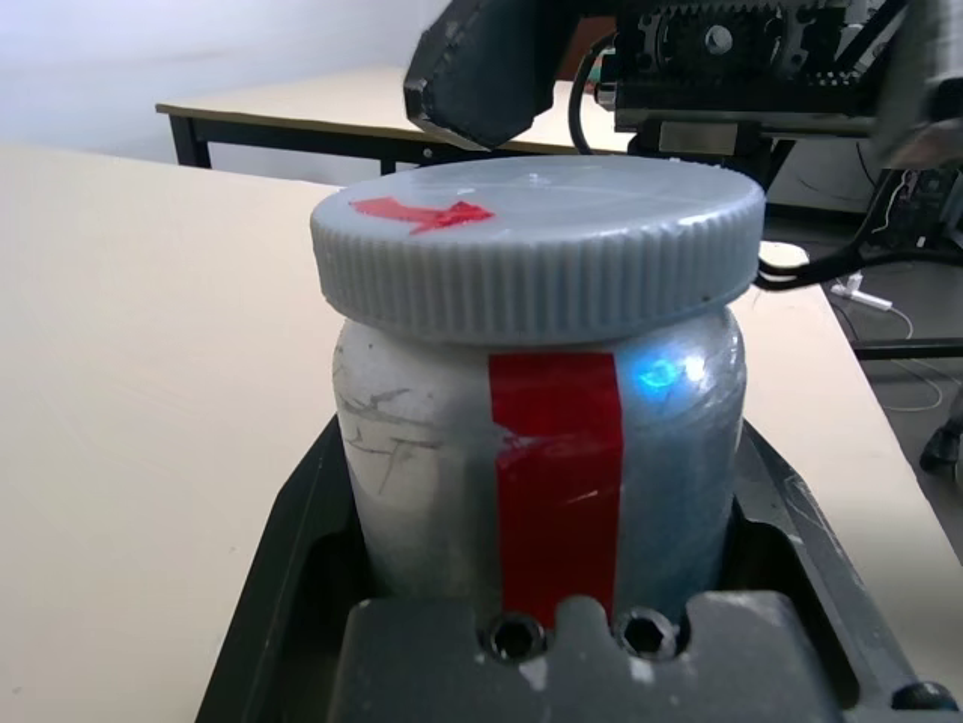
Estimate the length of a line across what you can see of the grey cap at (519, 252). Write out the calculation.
Actual size ~ 5.3 cm
Edge pixels: (316, 261), (758, 242)
Size in the image = sqrt((758 - 316)**2 + (261 - 242)**2) = 442 px
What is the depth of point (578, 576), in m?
0.074
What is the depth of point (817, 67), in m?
0.147
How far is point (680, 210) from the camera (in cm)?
6.6
